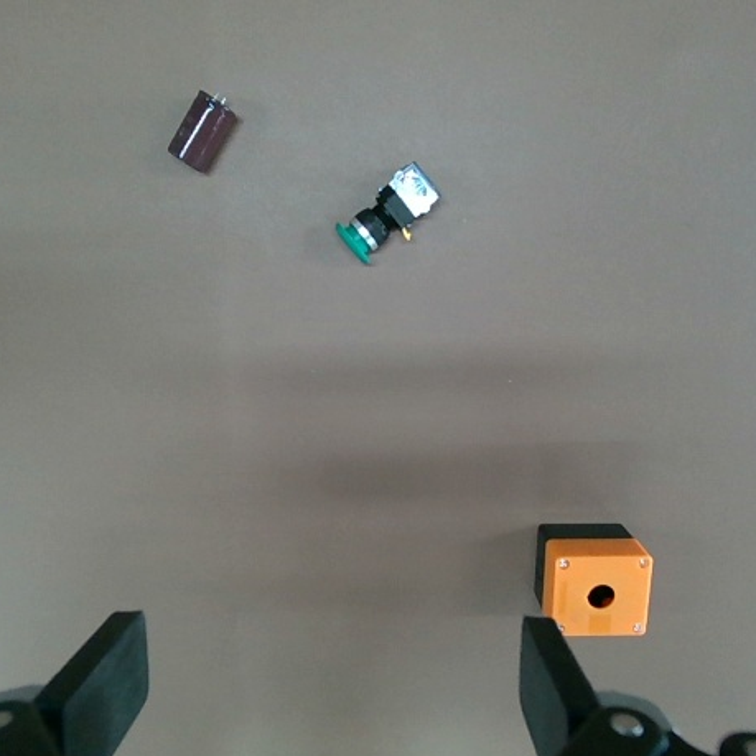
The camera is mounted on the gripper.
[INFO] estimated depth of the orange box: 50.4 cm.
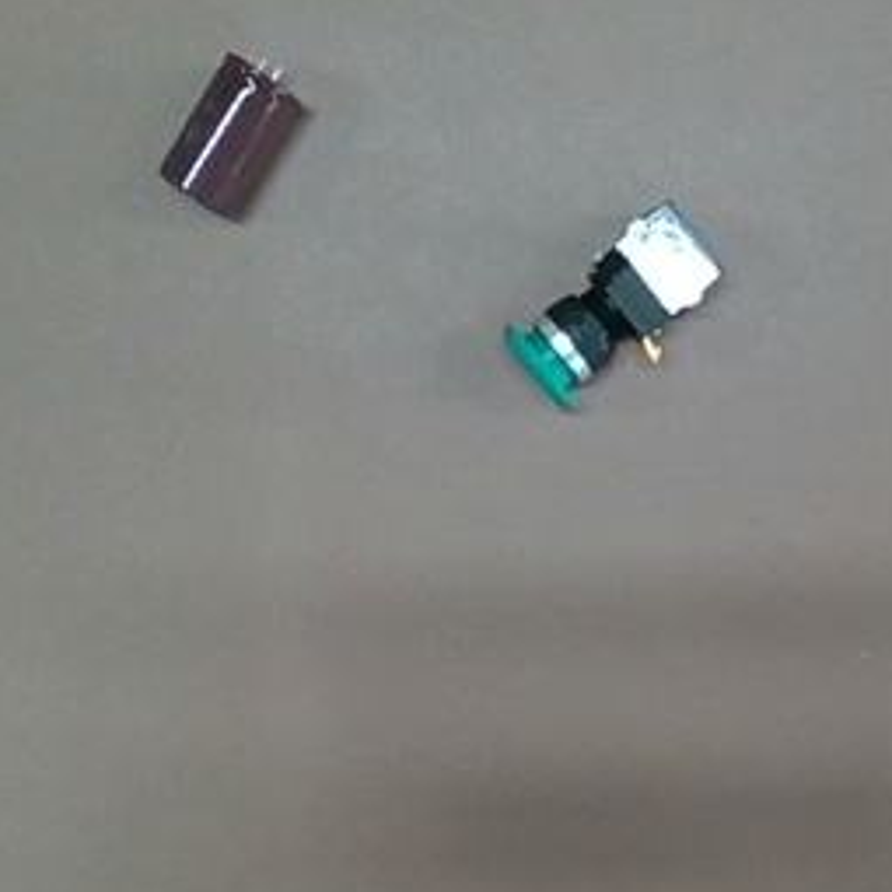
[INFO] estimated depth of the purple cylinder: 48.3 cm.
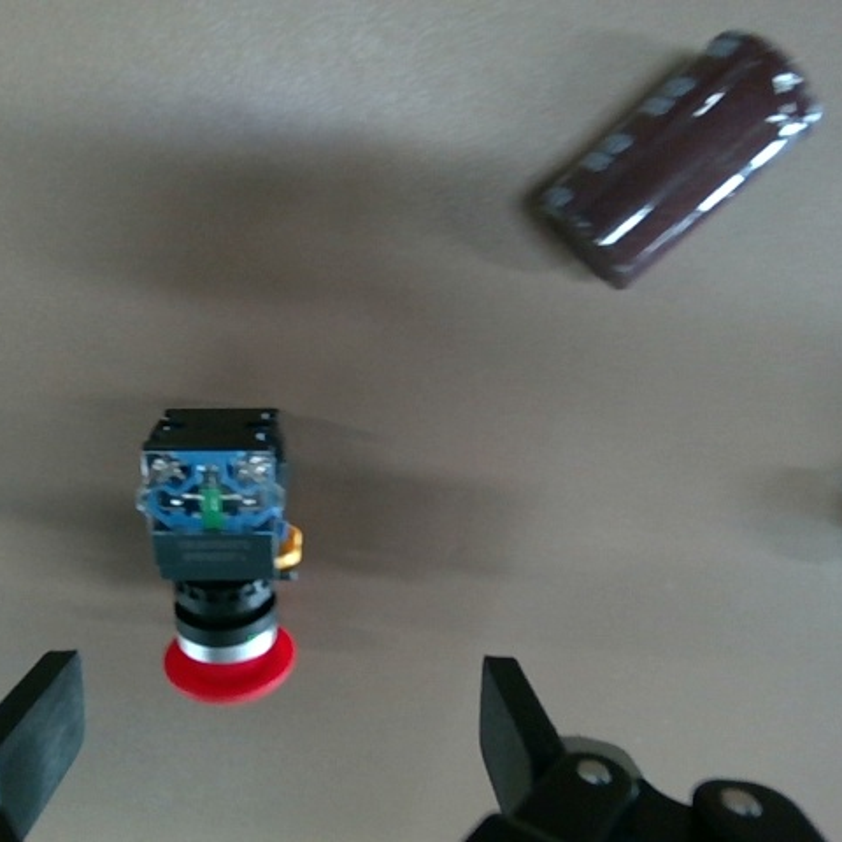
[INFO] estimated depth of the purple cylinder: 14.4 cm.
